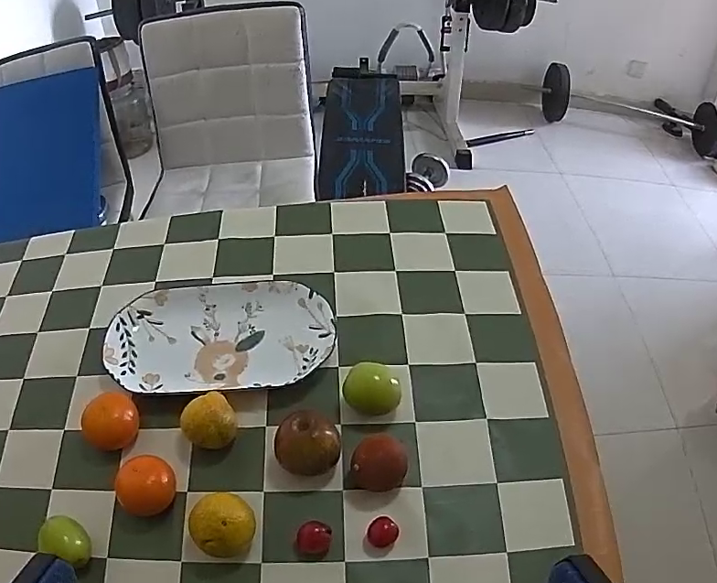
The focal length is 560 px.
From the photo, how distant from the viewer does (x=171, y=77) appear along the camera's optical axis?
1.238 m

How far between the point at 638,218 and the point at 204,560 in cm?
205.1

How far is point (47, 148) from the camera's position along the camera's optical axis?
3.730 ft

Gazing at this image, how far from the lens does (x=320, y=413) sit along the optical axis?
0.581 m

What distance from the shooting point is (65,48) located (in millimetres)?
1129

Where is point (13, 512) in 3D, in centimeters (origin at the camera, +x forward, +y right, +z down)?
(48.4, -36.8, 22.3)

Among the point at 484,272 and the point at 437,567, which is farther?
the point at 484,272

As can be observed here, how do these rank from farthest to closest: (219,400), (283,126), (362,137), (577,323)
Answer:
(362,137) → (577,323) → (283,126) → (219,400)

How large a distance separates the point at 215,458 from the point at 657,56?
2811 mm

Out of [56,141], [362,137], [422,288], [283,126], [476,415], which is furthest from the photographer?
[362,137]

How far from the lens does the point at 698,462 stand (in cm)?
131.1

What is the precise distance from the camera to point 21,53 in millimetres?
1137

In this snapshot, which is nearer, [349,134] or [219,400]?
[219,400]

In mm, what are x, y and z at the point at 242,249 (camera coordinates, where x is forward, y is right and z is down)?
(750, -154, -59)

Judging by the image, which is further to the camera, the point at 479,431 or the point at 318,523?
the point at 479,431

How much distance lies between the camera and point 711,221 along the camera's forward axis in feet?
6.731

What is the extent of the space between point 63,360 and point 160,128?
0.863 metres

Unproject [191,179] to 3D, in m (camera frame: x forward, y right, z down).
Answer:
(1.358, -0.409, -0.290)

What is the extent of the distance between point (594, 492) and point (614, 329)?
1227 millimetres

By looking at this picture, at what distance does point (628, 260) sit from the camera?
6.010 ft

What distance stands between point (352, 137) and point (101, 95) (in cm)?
94.2

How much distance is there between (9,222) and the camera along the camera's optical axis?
1127mm

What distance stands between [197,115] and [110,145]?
9.16 inches
